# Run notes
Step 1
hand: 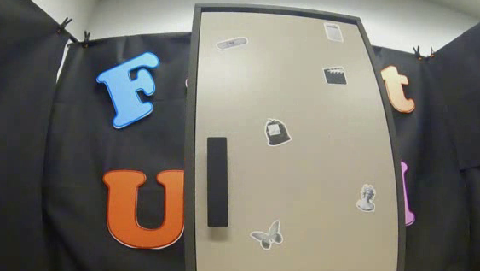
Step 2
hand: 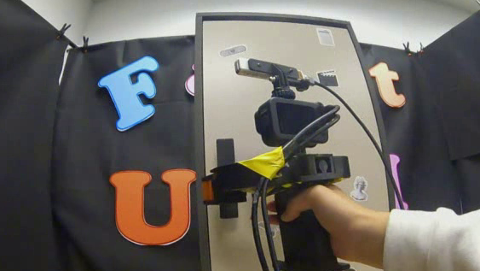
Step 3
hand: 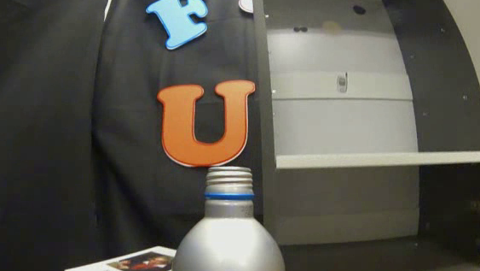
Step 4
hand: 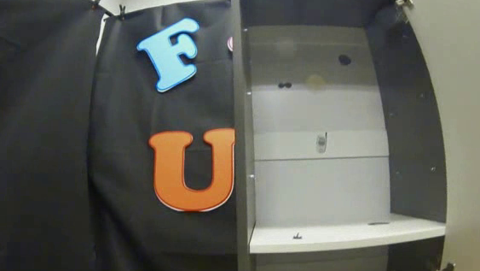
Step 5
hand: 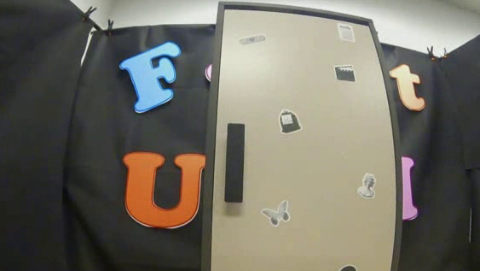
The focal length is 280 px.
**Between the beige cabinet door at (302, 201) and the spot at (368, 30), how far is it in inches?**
about 18.8 in

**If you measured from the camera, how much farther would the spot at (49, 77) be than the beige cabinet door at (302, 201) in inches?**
about 15.2 in

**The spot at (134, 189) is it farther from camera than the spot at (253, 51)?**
yes

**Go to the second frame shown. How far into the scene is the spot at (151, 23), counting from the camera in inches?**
about 70.2 in

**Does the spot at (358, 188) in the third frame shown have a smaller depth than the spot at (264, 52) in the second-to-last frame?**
yes

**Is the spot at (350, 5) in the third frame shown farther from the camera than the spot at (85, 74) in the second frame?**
no

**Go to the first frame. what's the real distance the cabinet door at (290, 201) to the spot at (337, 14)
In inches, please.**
about 19.7 in

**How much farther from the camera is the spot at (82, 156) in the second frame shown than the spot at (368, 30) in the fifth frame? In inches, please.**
12.5 in

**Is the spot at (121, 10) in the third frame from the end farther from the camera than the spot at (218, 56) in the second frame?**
yes

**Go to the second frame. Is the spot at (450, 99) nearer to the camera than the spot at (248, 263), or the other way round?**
the spot at (248, 263)

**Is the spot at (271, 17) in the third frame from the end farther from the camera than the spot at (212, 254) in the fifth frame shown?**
yes

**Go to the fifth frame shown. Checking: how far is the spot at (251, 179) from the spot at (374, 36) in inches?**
about 19.1 in

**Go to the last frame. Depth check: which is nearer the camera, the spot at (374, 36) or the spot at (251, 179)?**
the spot at (251, 179)

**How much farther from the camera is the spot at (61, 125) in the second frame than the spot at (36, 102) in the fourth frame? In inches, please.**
7.8 in

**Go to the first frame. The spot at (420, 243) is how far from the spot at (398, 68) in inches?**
about 34.5 in

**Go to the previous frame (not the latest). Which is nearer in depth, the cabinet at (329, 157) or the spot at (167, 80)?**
the cabinet at (329, 157)

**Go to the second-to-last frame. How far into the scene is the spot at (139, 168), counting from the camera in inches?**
about 33.3 in

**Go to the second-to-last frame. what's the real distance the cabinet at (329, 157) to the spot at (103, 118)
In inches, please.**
about 30.4 in

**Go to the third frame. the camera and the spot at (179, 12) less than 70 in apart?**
yes

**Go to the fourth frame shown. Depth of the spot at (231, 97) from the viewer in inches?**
about 35.4 in

